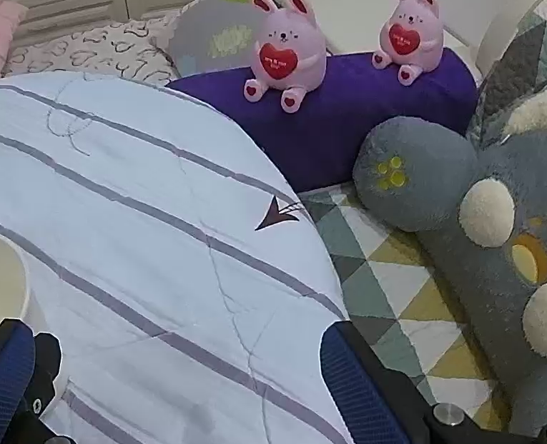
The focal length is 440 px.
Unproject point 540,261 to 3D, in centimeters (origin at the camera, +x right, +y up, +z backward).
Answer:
(35.0, -5.1, -49.3)

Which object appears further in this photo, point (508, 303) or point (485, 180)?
point (485, 180)

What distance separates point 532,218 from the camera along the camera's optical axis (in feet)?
1.681

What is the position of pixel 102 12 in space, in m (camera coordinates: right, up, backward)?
(-0.706, 0.923, -1.660)

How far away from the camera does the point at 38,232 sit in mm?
267

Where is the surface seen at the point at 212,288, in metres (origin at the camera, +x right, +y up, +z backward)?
(-0.035, -0.038, -0.252)

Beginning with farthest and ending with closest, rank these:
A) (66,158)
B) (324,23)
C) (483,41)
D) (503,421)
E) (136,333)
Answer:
(324,23) → (483,41) → (503,421) → (66,158) → (136,333)

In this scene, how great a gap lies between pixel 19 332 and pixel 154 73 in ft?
3.835

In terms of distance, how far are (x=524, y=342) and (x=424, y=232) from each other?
24.5 centimetres

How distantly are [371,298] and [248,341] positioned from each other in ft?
1.424

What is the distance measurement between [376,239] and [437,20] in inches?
14.61

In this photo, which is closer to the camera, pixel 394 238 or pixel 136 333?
pixel 136 333

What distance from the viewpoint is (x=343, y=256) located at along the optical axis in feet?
2.211

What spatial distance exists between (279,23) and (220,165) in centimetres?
33.5

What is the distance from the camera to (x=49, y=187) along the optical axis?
29.4 cm

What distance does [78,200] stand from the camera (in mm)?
287

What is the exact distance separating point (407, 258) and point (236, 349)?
51.3 cm

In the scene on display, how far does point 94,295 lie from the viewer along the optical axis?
0.791 feet

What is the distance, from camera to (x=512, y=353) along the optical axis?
515 millimetres

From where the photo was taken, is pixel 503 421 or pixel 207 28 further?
pixel 207 28

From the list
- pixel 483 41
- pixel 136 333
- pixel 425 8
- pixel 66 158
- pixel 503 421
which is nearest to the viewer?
pixel 136 333

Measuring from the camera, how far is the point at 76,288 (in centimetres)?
24.2

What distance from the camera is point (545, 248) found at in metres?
0.491
